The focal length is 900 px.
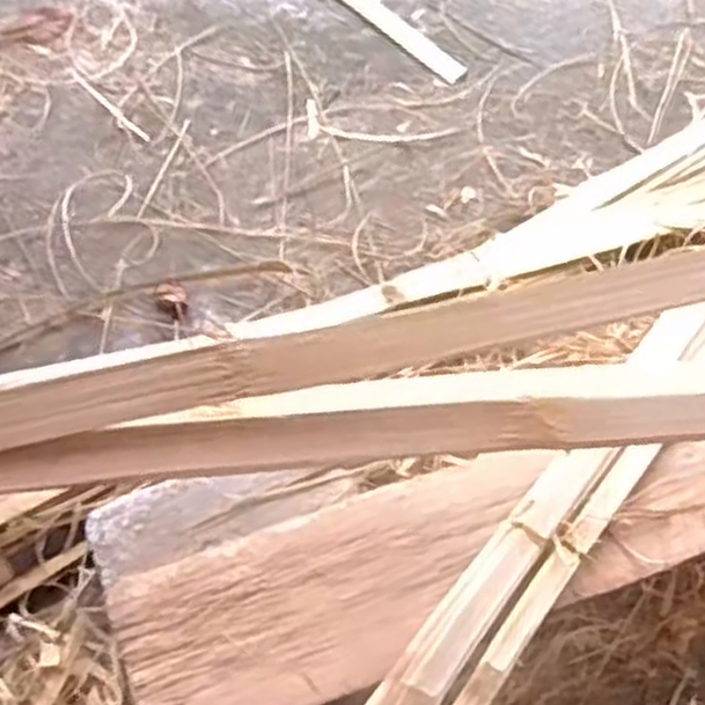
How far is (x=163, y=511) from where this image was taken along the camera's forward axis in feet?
2.262

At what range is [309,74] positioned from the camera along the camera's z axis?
1.055 meters

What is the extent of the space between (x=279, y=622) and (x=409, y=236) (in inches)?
18.05

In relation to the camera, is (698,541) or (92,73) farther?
(92,73)

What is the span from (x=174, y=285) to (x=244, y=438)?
0.527 metres

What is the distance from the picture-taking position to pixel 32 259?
928 millimetres

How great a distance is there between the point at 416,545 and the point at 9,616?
1.147 ft

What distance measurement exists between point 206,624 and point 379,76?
0.681 meters

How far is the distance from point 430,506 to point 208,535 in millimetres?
171

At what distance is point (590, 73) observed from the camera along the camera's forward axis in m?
1.021

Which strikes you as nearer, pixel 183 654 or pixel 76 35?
pixel 183 654

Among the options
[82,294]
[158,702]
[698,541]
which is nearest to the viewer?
[158,702]

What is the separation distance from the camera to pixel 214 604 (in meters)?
0.594

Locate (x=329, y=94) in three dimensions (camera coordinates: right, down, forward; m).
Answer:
(-0.023, -0.284, 1.039)

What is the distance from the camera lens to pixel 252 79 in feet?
3.441

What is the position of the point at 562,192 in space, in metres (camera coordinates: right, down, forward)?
(0.214, -0.162, 0.920)

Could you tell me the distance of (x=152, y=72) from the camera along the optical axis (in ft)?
3.452

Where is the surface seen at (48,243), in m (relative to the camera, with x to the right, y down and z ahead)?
(-0.296, -0.104, 0.934)

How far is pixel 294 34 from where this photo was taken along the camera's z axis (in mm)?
1087

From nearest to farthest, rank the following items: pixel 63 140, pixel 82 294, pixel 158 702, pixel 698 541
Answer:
pixel 158 702
pixel 698 541
pixel 82 294
pixel 63 140

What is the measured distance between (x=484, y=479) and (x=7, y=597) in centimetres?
40.1

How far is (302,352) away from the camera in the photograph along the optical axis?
0.383 metres
